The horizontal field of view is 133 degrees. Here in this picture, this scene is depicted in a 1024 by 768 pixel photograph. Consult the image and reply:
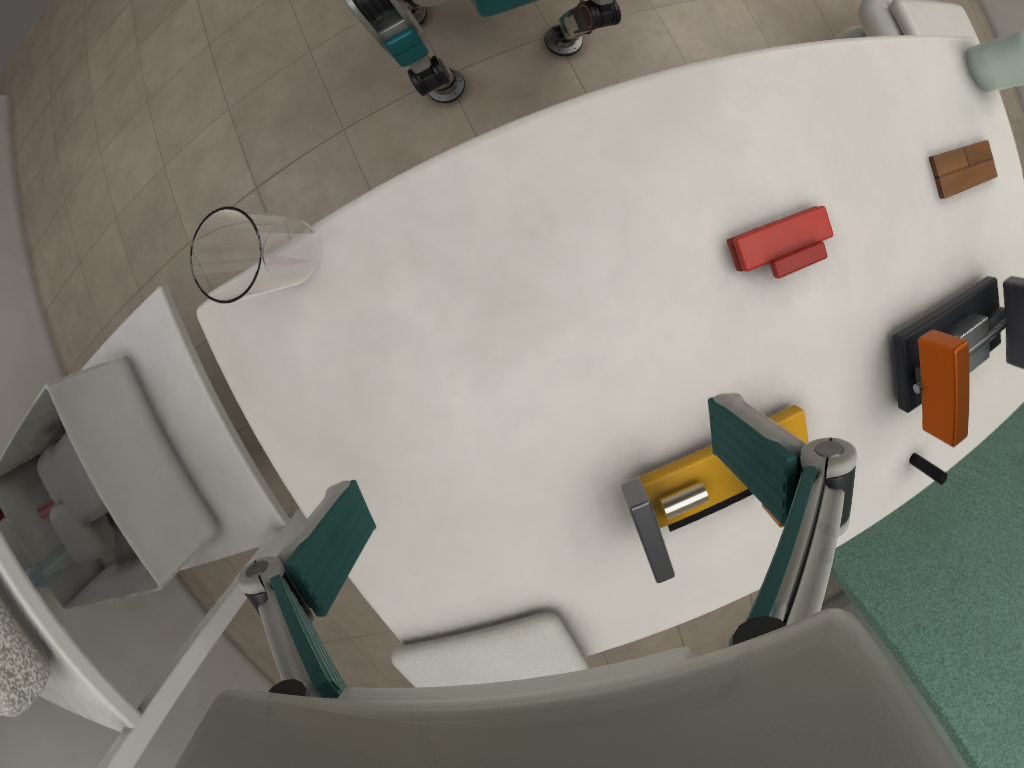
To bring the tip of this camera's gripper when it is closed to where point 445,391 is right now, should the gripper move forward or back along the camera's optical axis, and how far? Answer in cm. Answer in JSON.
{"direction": "forward", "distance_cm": 20.7}

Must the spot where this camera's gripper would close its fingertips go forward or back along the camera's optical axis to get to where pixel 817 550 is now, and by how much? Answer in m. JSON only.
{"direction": "back", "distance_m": 0.094}

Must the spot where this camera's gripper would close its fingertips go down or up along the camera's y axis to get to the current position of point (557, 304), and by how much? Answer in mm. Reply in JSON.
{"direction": "up", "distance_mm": 98}

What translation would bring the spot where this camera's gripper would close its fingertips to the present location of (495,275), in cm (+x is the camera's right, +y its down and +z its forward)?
(-2.2, -12.1, 17.8)

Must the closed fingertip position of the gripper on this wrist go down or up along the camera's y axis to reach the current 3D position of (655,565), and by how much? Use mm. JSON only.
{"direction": "down", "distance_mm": 117}

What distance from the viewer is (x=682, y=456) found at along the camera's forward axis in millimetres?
387

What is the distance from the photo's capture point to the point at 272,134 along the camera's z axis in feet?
3.141

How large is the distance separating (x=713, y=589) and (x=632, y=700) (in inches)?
19.51

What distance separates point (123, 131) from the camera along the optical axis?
92.3cm

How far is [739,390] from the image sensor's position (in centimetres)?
36.7

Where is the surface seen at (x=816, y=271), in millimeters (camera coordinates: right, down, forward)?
(284, -105, 332)

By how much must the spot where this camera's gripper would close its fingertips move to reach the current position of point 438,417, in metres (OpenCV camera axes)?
(-0.073, -0.004, 0.214)

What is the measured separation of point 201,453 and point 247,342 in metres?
0.523

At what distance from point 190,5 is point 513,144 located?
63.83 inches

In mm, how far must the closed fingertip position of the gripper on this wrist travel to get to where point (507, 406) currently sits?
210

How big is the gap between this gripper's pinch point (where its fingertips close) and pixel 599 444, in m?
0.228

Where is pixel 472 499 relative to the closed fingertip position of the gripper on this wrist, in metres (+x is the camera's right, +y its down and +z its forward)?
(-0.046, 0.076, 0.236)

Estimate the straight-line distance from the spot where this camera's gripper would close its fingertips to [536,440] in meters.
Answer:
0.218

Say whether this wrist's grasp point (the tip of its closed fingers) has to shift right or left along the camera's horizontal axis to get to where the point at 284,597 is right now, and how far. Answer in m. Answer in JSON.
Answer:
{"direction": "left", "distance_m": 0.071}

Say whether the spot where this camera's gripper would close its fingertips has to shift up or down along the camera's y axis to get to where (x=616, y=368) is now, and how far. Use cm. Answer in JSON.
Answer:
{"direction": "up", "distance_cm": 4.7}
